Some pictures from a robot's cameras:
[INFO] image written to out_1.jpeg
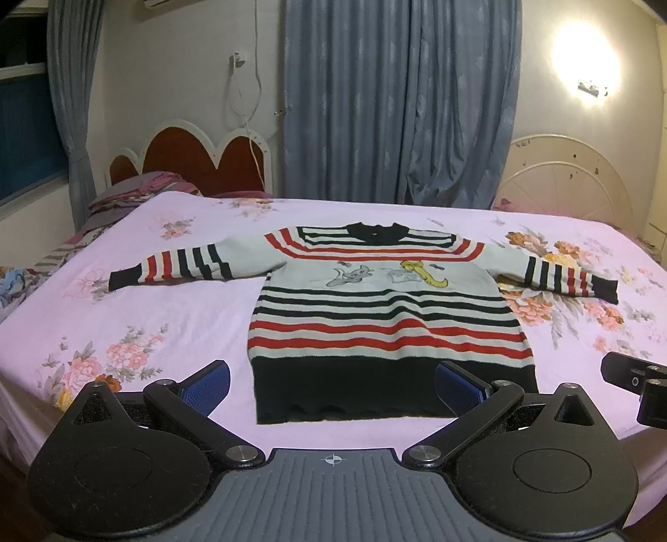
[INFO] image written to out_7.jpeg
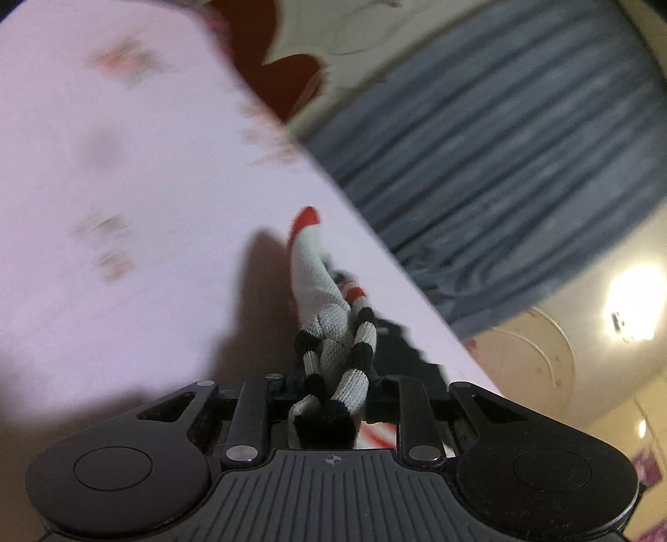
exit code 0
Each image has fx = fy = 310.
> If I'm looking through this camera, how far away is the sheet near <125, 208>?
14.0 cm
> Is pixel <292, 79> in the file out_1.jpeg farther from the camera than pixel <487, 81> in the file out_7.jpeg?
yes
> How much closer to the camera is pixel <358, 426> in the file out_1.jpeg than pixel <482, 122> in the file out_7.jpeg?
92.5 cm
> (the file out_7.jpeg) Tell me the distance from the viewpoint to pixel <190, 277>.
15.6 cm
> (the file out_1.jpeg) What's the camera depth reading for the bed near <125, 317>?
45.1 cm
